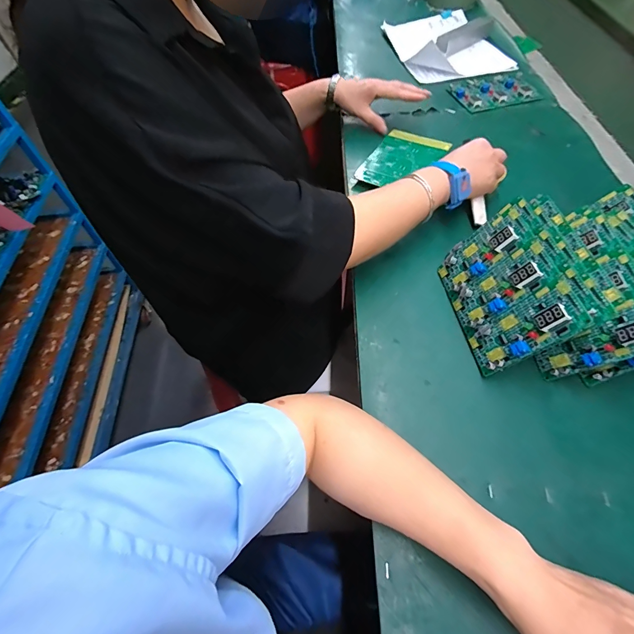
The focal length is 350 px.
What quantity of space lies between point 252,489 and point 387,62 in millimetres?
888

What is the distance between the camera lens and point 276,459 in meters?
0.244

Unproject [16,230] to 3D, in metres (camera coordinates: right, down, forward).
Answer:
(-0.626, -0.180, 0.735)

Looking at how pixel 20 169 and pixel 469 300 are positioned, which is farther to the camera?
pixel 20 169

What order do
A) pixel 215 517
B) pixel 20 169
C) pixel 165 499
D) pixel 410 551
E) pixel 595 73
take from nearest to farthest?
pixel 165 499 < pixel 215 517 < pixel 410 551 < pixel 20 169 < pixel 595 73

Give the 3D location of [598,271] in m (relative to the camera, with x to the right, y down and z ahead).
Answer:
(0.263, -0.042, 0.330)

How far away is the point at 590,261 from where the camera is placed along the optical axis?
0.339 meters

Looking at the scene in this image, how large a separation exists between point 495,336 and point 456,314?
2.20 inches

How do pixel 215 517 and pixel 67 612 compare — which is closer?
pixel 67 612

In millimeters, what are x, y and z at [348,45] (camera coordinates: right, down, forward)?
(72, -622, 809)

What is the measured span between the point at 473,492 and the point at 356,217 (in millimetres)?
278

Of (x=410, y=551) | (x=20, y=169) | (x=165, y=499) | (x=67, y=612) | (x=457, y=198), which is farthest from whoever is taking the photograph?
(x=20, y=169)

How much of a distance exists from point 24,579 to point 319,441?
0.193 m

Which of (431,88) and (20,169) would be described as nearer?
(431,88)

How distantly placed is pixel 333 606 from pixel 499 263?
427 millimetres

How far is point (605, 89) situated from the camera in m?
0.941

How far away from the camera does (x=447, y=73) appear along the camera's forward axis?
0.719 m

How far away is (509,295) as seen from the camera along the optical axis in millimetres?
351

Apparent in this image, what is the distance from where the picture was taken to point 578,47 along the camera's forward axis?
975 millimetres

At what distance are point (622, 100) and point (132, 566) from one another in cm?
133.6

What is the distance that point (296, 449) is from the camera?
0.854 feet

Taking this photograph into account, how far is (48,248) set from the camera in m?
0.924

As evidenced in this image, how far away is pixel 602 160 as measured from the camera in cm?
53.1
